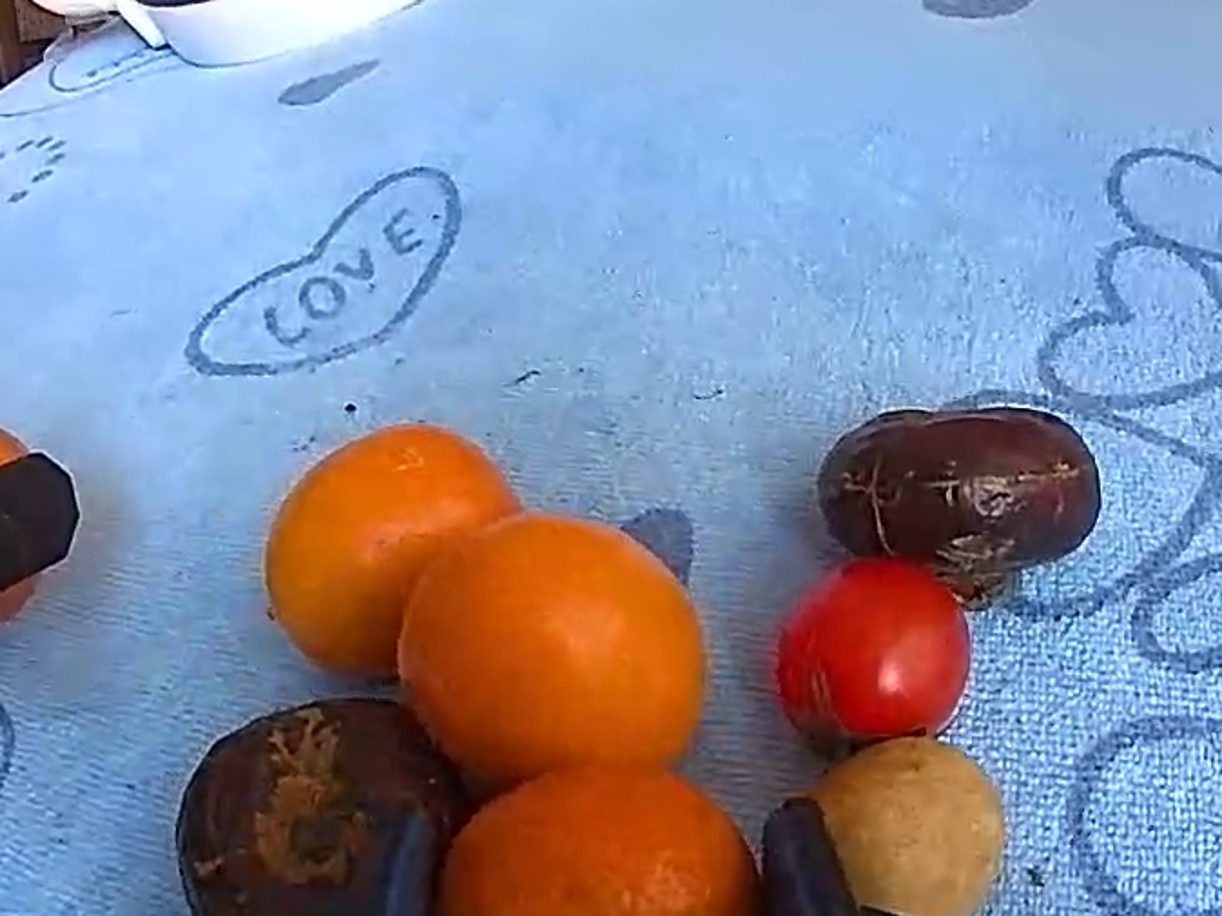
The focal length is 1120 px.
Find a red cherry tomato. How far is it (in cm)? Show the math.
Position in the image: (869, 653)
Edges: (774, 663), (967, 637)
Size in pixels = sqrt((967 - 774)^2 + (663 - 637)^2) = 195 px
Real size ≈ 2.6 cm
Distance = focal length * real size / size in pixels = 1120 * 2.6 / 195 = 14.9 cm
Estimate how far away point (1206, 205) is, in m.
0.22
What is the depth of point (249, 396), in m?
0.24
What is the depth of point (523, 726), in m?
0.13
